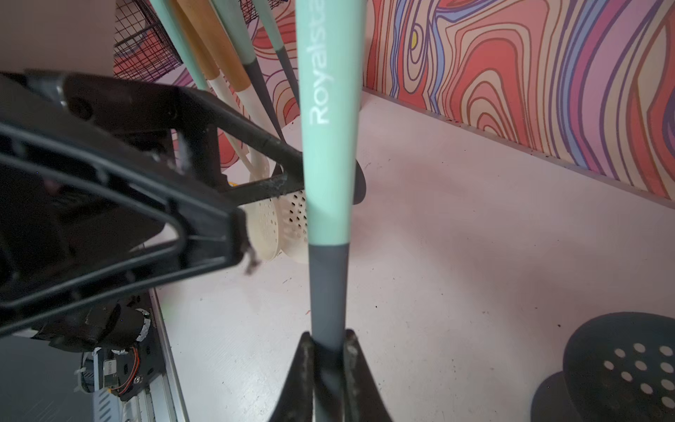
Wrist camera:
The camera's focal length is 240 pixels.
Report the depth value at the spot at pixel (162, 358). Measure in centimetres.
=> Approximately 39.9 centimeters
Is the spot at pixel (412, 58) nearer than 40 centimeters to the camera or not?
=> Nope
Camera distance of the spot at pixel (384, 349) in centimetres?
=> Approximately 33.8 centimeters
Which is at a greater distance from the camera, the spot at pixel (148, 110) or the spot at pixel (507, 91)?
=> The spot at pixel (507, 91)
I'd like to know the distance between the spot at pixel (148, 110) and the spot at pixel (566, 193). Measure in centimetres.
=> Approximately 57.3 centimeters
Which one is closer up, the spot at pixel (566, 193) or the spot at pixel (181, 98)?
=> The spot at pixel (181, 98)
Straight-line distance, the spot at pixel (181, 98) to the spot at pixel (162, 358) in centimetres?
=> Approximately 44.1 centimeters
